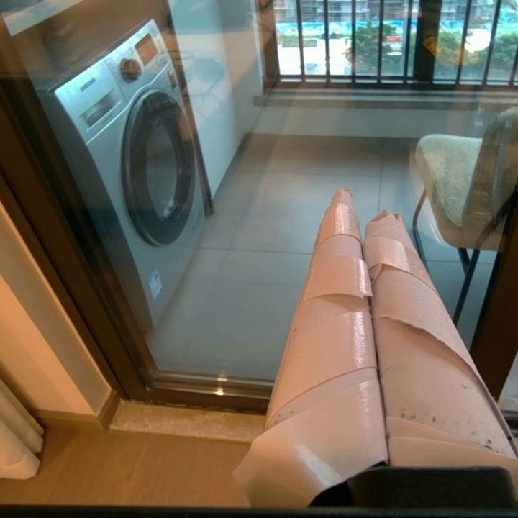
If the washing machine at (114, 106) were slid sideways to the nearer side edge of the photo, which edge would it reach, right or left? left
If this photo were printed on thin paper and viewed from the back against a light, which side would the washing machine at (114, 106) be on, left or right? right
